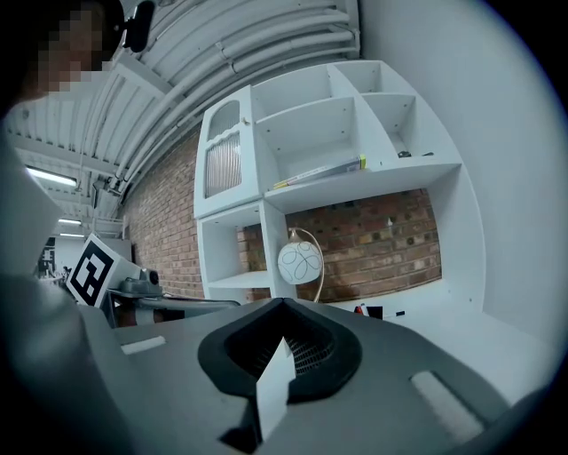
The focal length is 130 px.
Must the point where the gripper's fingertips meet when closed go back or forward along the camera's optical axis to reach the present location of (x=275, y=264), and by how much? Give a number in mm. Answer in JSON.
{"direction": "forward", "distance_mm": 283}

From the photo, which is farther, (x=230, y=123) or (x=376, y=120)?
(x=230, y=123)

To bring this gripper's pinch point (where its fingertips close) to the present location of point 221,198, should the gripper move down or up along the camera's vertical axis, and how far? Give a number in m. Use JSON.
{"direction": "up", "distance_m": 0.156}

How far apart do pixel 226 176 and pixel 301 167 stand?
0.36 m

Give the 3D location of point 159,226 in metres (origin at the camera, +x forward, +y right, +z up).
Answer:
(1.119, -1.302, 0.031)

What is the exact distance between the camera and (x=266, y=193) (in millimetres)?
394

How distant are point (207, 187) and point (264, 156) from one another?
0.832 feet

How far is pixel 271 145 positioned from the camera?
564 mm

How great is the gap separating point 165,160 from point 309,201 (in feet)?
6.30

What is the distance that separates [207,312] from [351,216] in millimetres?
635

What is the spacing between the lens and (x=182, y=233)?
95.8cm

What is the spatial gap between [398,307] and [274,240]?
584mm

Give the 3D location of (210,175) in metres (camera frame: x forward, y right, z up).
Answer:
(0.472, -0.285, 0.211)

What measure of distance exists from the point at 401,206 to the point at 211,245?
86.6cm

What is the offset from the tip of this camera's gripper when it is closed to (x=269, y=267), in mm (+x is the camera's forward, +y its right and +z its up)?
(261, -32, -56)

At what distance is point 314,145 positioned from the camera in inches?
23.58

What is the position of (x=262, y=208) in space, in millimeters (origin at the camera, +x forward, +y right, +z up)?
(393, -62, 62)

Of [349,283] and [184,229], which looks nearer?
[349,283]

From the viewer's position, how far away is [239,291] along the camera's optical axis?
1.956 feet

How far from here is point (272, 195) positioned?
1.276 feet

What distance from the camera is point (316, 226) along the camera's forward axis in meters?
0.64

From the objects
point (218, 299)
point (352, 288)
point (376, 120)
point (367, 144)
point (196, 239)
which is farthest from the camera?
point (196, 239)

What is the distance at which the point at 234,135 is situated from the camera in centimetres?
45.2

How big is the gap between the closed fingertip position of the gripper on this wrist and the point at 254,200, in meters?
0.34

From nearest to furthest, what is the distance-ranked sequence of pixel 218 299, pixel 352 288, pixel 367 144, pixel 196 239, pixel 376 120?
pixel 376 120, pixel 367 144, pixel 218 299, pixel 352 288, pixel 196 239

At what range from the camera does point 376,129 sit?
315mm

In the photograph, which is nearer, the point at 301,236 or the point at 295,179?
the point at 295,179
